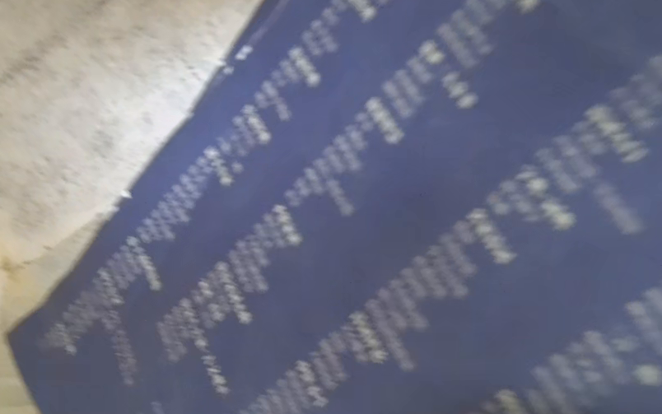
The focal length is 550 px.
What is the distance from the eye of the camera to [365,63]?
122mm

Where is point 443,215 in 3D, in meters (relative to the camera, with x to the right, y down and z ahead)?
(0.022, 0.002, 0.108)

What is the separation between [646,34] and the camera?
0.097 meters

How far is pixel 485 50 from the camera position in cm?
11.0

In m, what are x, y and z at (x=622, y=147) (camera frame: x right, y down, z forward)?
(0.049, -0.008, 0.095)

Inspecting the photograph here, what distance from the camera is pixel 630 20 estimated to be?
99 millimetres

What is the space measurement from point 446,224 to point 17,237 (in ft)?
0.424

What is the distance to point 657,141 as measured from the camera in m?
0.093

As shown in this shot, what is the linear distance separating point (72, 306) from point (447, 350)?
0.109 m

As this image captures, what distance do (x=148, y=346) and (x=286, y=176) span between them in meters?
0.055

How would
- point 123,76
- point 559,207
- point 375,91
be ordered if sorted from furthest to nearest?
point 123,76 > point 375,91 > point 559,207

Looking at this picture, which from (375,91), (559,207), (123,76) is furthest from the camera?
(123,76)

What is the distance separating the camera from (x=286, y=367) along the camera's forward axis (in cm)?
11.9

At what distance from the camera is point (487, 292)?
0.333 feet

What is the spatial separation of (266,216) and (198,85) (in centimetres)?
3.8

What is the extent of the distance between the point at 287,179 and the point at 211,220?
0.023 meters

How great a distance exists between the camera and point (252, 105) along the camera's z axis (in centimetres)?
13.5

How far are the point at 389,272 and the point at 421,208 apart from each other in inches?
0.52

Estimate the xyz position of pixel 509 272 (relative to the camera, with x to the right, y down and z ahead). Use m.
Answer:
(0.033, 0.012, 0.100)

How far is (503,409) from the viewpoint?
0.096m

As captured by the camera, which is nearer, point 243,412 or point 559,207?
point 559,207

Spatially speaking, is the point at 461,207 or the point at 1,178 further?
the point at 1,178

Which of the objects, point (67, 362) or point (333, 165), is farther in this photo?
point (67, 362)
